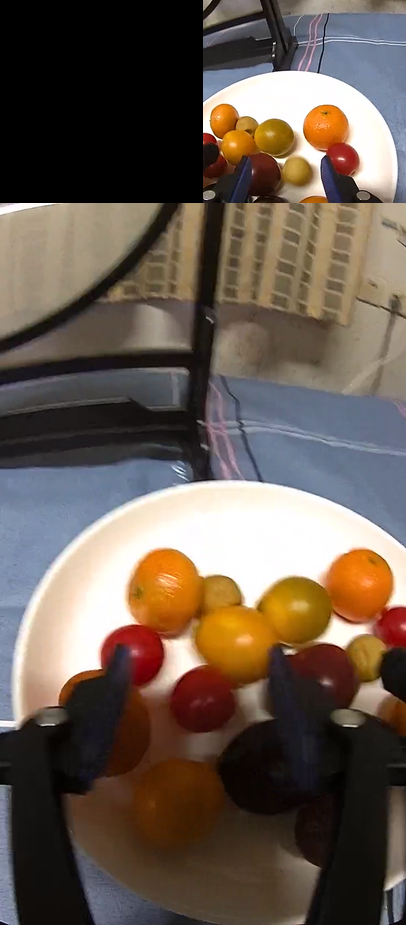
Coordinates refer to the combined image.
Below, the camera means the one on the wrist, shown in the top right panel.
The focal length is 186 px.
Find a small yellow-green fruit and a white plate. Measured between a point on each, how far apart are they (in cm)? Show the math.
Small yellow-green fruit: at (296, 171), depth ≈ 15.9 cm
White plate: at (303, 92), depth ≈ 23.6 cm
Gap in the image plane ≈ 7.9 cm
Depth gap = 23.6 - 15.9 = 7.7 cm
Total distance = sqrt(gap in the image plane^2 + depth gap^2) = sqrt(7.9^2 + 7.7^2) = 11.0 cm
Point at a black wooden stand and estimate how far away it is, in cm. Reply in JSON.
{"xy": [213, 49], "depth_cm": 34.0}
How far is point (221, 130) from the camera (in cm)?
20.3
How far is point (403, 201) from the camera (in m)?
0.13
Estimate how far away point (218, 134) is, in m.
0.21
